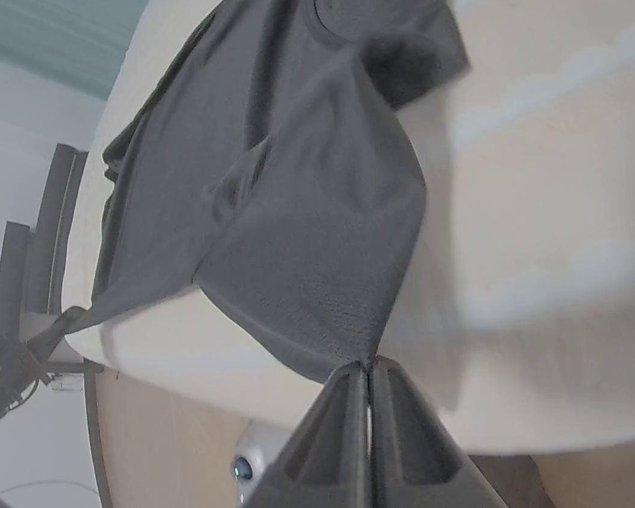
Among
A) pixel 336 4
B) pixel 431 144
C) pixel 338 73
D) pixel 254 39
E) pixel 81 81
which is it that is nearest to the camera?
pixel 431 144

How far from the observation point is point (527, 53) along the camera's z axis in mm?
99

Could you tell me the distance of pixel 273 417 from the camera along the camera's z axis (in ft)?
0.63

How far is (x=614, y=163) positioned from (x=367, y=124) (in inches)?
4.28

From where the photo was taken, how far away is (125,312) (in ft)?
1.21

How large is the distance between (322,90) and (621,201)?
159 mm

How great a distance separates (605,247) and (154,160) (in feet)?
1.43

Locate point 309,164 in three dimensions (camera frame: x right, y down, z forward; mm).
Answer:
(-5, -49, 170)

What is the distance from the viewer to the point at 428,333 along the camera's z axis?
0.409ft

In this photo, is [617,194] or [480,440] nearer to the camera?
[617,194]

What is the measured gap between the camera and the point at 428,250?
0.13 m

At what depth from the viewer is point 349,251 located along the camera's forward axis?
0.14 meters

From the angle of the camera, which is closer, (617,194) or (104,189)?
(617,194)

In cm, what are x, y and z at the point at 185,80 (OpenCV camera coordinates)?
(-17.5, -21.2, 34.8)

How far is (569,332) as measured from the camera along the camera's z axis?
3.48 inches

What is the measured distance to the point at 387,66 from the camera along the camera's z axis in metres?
0.14

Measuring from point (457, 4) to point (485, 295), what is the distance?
149 millimetres

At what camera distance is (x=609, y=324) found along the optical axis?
0.259ft

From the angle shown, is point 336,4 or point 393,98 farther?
point 336,4

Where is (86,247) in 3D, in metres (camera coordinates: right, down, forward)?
(-0.519, 0.003, 0.631)

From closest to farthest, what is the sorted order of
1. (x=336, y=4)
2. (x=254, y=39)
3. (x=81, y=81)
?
(x=336, y=4)
(x=254, y=39)
(x=81, y=81)

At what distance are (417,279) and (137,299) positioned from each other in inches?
11.88

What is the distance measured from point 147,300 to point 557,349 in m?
0.33
